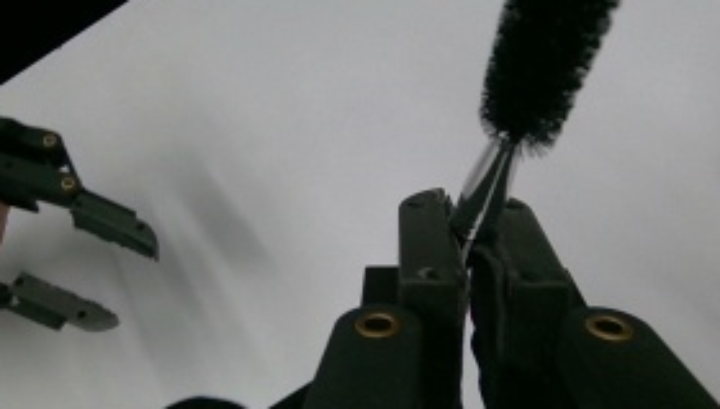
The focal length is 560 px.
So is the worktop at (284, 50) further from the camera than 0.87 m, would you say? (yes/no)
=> No
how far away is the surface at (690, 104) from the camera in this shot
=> Around 26.6 cm
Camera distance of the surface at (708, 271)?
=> Around 22.5 cm
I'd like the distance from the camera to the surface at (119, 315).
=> Around 32.7 cm
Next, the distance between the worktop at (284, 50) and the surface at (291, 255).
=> Around 16.7 cm
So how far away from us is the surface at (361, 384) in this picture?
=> Around 6.4 cm
